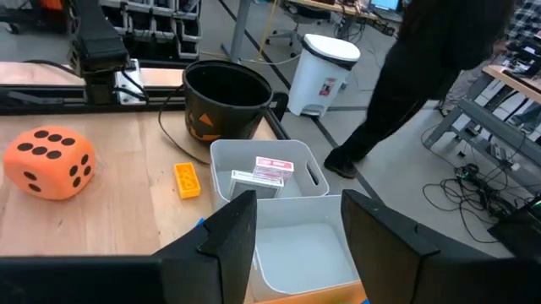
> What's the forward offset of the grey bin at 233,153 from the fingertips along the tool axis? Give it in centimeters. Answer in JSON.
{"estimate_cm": 38.0}
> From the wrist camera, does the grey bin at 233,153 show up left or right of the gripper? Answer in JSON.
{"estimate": "left"}
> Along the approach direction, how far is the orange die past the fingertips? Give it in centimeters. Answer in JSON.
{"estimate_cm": 24.3}
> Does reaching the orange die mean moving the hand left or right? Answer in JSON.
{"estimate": "left"}
